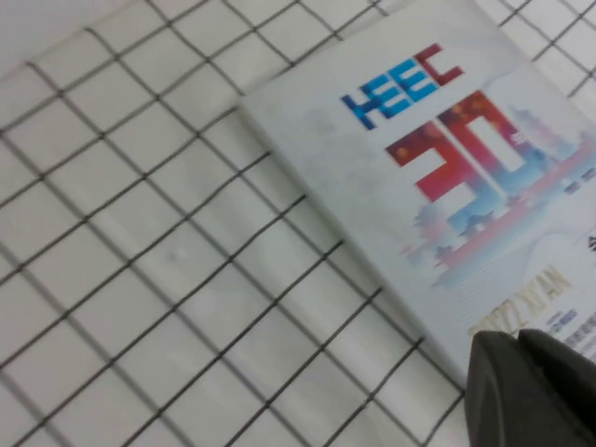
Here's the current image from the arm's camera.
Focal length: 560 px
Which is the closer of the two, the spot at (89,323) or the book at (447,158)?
That would be the spot at (89,323).
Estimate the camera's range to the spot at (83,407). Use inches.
The camera is 13.7 inches from the spot at (83,407).
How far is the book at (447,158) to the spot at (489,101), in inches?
The distance is about 2.8 inches.
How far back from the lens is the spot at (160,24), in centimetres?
44.6 centimetres or so.
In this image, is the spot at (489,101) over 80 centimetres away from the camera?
no
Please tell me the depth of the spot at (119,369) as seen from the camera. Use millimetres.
I'd say 358 millimetres.
